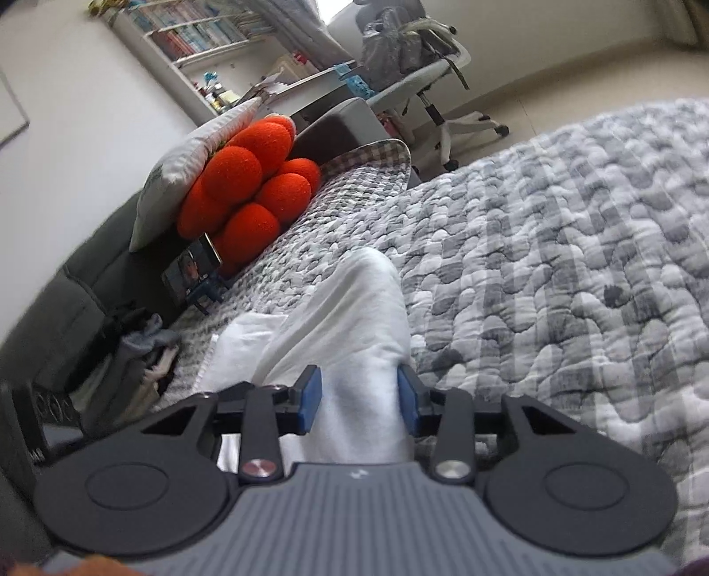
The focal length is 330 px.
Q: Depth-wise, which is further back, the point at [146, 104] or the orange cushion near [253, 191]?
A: The point at [146, 104].
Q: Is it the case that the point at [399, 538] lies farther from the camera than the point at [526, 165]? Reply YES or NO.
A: NO.
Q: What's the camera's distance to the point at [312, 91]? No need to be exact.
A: About 1366 millimeters.
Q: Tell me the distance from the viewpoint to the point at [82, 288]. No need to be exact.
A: About 679 millimeters.
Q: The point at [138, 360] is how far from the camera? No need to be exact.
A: About 469 millimeters.
